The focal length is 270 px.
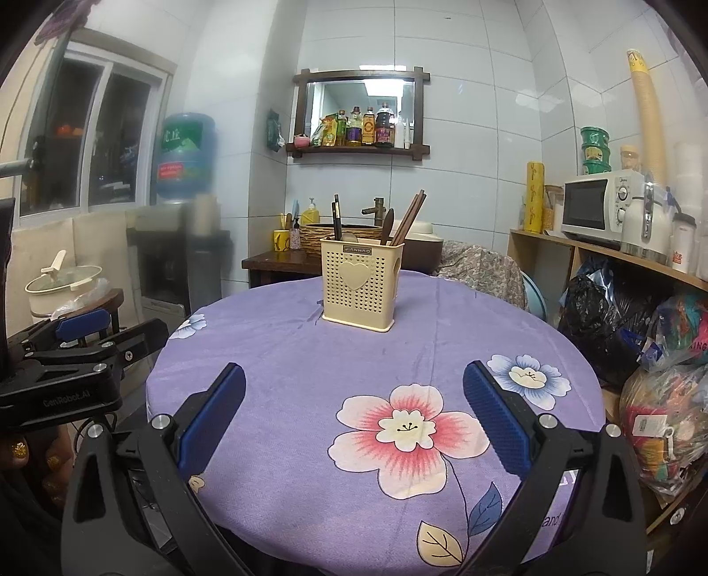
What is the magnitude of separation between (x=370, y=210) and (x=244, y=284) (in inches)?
27.30

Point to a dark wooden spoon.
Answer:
(387, 226)

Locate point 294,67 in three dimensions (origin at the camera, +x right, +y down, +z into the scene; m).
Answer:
(-0.357, -1.303, 1.203)

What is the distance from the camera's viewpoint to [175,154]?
842 millimetres

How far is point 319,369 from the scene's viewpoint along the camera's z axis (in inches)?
13.94

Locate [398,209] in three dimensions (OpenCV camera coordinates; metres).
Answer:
(0.233, -0.409, 1.389)

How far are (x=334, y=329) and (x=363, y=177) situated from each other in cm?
111.4

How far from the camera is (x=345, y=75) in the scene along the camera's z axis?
3.893ft

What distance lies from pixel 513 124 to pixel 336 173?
1.066 metres

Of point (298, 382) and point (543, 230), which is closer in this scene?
point (298, 382)

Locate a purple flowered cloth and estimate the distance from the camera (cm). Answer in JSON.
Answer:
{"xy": [398, 355], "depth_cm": 40.2}

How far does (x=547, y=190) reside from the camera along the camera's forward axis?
1.029m

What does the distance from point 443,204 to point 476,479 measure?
136.2cm

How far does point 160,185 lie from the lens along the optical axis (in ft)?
2.909

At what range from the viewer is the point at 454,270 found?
38.79 inches

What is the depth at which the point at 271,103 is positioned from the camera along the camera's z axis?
1079 millimetres

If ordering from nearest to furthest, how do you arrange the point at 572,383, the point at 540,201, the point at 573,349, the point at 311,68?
1. the point at 572,383
2. the point at 573,349
3. the point at 540,201
4. the point at 311,68

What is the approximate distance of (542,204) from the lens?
1.049m

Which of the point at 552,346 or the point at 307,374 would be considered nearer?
the point at 307,374
